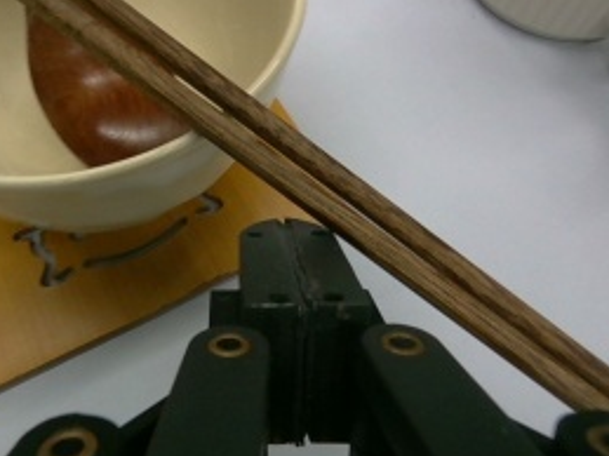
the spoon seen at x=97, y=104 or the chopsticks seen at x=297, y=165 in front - The chopsticks.
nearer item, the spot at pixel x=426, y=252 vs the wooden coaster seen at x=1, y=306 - The spot at pixel x=426, y=252.
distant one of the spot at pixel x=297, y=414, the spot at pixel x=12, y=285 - The spot at pixel x=12, y=285.
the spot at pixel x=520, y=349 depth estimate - 0.095 meters.
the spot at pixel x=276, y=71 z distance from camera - 0.100 meters.
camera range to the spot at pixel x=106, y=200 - 0.108 meters.
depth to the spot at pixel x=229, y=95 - 0.090 meters.
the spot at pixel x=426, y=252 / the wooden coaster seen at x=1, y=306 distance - 0.127 meters.
